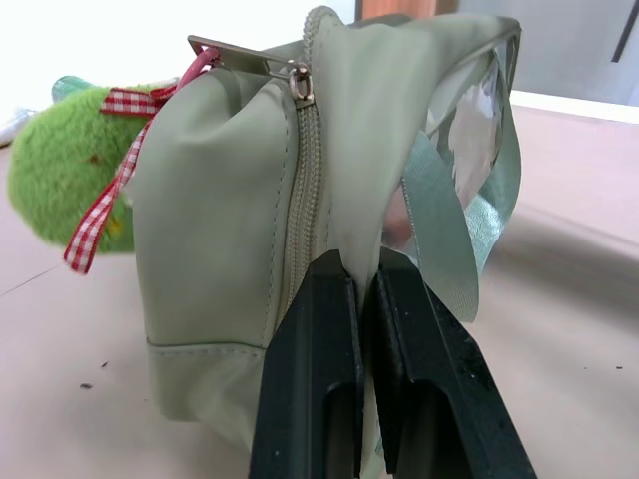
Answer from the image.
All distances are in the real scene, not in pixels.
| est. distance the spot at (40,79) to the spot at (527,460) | 27.9 in |
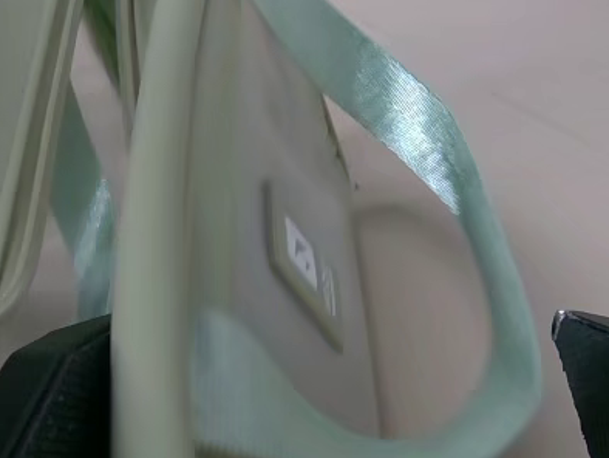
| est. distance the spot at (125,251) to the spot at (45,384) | 0.9 in |
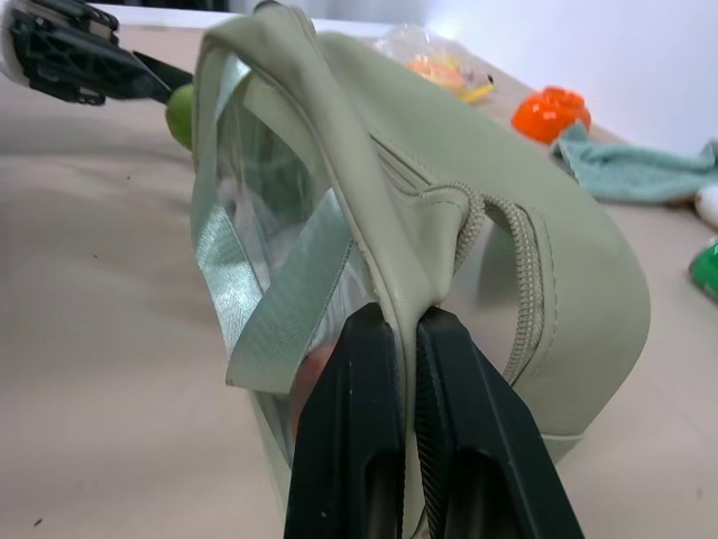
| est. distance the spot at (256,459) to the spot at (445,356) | 6.7 in |
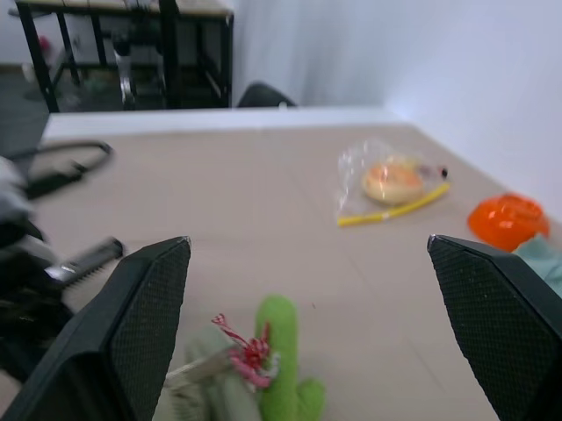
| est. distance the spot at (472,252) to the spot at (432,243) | 0.8 in |
